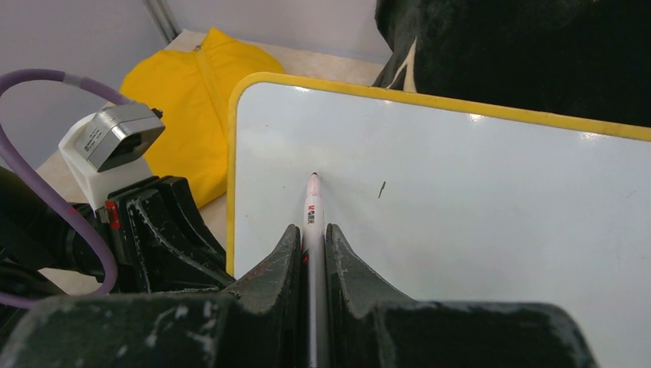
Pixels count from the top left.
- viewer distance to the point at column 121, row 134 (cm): 20.6
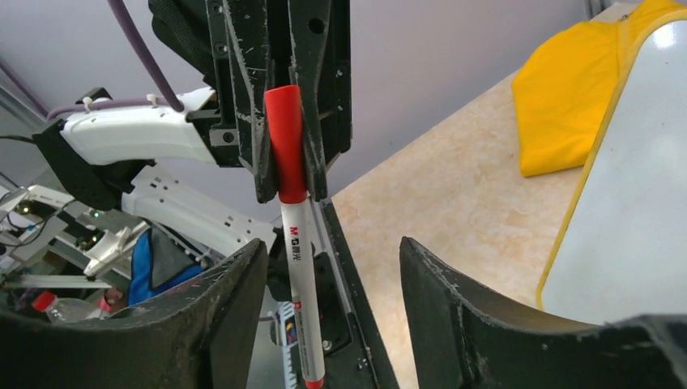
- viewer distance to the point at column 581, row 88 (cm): 51.0
